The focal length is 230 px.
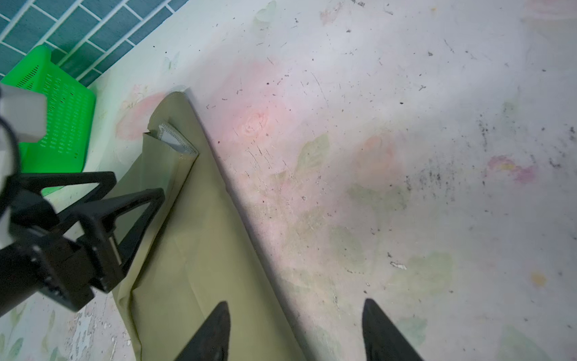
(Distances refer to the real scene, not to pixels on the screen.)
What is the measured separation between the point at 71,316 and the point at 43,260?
1.032 ft

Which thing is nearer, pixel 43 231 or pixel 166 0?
pixel 43 231

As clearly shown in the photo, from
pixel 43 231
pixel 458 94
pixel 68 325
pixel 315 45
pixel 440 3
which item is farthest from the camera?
pixel 68 325

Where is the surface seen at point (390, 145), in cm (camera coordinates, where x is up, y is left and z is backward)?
(3.0, -9.4, -21.0)

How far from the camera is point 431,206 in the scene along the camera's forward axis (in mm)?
185

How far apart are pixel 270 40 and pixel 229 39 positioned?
0.081 m

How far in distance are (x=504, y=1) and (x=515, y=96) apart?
86mm

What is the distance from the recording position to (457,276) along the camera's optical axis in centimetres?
16.8

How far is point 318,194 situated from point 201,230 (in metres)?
0.143

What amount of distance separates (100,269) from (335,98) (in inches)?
10.10

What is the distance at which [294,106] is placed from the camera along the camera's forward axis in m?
0.266

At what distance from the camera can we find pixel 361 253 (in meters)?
0.200

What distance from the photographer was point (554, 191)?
0.510ft

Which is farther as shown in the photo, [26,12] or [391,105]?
[26,12]

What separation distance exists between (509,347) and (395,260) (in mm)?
79

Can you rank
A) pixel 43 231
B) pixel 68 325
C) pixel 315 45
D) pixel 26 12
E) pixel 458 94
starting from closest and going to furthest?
pixel 43 231 < pixel 458 94 < pixel 315 45 < pixel 68 325 < pixel 26 12

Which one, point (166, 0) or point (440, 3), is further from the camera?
point (166, 0)

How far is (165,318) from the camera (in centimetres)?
27.6

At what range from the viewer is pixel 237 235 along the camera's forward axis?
0.242 m

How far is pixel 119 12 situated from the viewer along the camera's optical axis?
1.461ft

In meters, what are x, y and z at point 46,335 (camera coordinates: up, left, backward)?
(-0.238, 0.400, -0.381)

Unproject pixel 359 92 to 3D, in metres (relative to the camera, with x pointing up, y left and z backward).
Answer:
(0.085, -0.073, -0.235)

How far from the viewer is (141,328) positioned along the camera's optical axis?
287 mm
